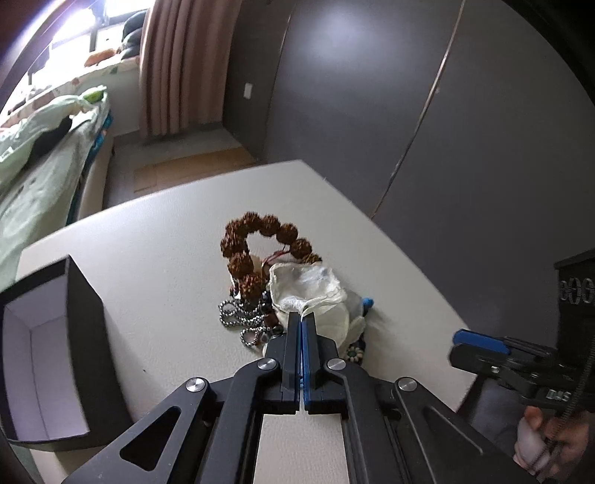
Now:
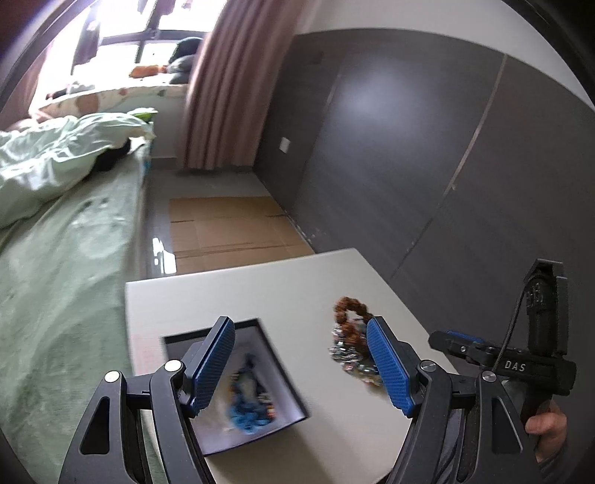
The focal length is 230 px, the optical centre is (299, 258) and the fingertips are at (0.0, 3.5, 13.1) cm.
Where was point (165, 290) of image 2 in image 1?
[56, 245]
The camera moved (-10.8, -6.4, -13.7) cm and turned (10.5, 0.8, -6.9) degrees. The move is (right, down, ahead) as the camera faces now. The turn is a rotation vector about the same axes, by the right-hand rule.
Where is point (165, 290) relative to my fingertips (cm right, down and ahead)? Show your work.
In image 1: (56, 245)
Lens distortion: too large to triangulate
Depth ~ 27.2 cm
Right of the camera ~ -18.2 cm
Down from the camera ~ 4.3 cm
Offset = (right, down, depth) - fingertips = (-18.2, 4.3, 27.2) - (0.0, 3.5, 13.1) = (-18.2, 0.8, 14.1) cm
Between the fingers? no
